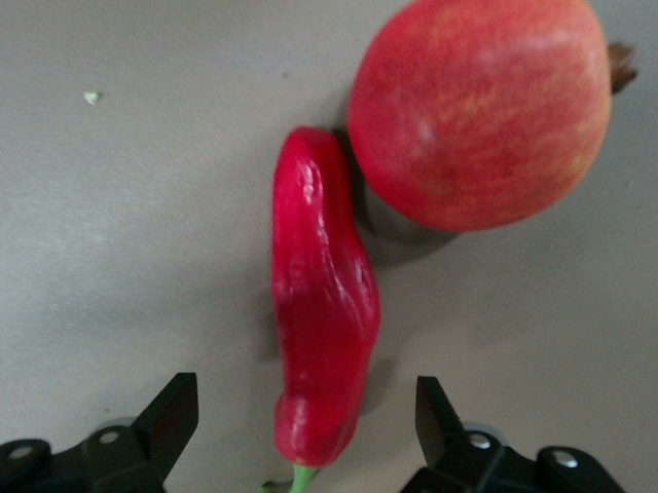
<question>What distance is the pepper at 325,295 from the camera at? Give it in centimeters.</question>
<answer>Its depth is about 14.4 cm.</answer>
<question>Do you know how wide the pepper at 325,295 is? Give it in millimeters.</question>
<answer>Probably around 40 mm.</answer>
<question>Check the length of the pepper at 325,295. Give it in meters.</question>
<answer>Probably 0.129 m.</answer>
